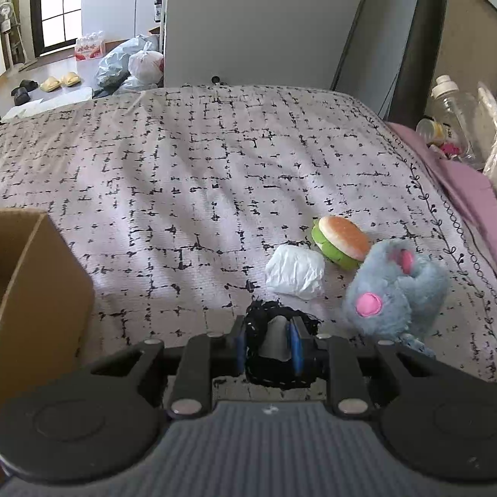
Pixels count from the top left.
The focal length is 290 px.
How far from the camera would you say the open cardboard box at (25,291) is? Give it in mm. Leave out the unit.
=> 99
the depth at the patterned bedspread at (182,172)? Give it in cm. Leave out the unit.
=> 28.7
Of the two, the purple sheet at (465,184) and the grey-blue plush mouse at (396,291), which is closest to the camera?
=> grey-blue plush mouse
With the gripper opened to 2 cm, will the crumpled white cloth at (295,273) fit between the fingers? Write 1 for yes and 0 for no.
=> 0
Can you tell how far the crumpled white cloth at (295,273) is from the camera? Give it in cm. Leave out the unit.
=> 21.2
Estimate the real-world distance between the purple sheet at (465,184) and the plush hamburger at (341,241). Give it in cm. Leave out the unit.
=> 32.2
